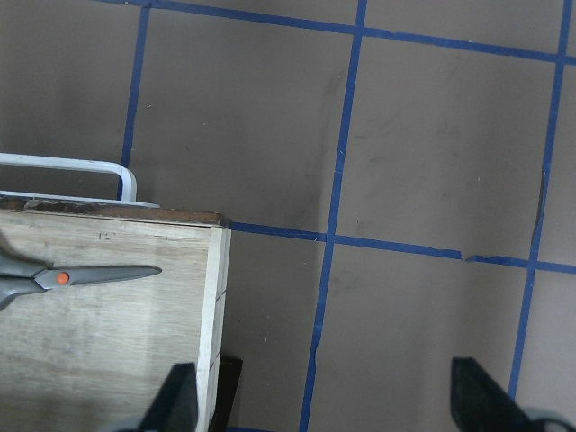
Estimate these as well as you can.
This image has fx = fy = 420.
[request] Distance of the surface at (202, 117) from the lens?
[reply] Looking through the camera, the surface at (202, 117) is about 0.475 m away.
[request] Of the two, the surface at (81, 148) and the surface at (203, 242), which one is farther back?
[reply] Of the surface at (81, 148) and the surface at (203, 242), the camera is farther from the surface at (81, 148).
[request] Of the two, the surface at (553, 229) and the surface at (148, 386), which one is farther back?
[reply] Comparing the surface at (148, 386) and the surface at (553, 229), the more distant object is the surface at (553, 229).
